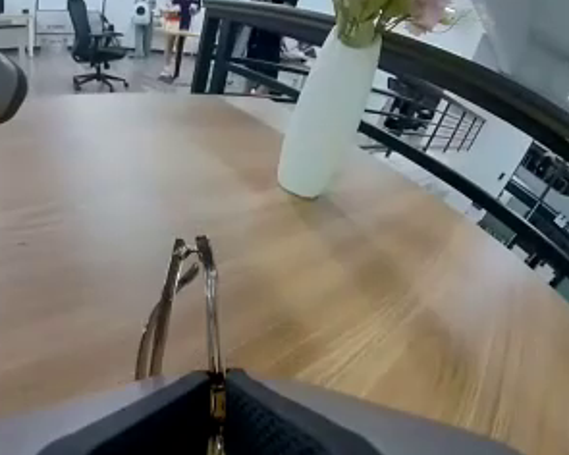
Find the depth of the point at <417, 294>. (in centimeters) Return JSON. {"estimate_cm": 28.0}
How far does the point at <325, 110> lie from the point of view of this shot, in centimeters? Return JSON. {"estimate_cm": 30.0}
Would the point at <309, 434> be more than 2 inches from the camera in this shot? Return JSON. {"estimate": true}
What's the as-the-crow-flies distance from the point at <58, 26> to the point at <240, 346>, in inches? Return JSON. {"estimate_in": 232.5}
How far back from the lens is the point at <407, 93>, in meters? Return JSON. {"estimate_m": 3.260}
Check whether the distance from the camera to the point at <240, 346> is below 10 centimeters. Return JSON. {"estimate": false}
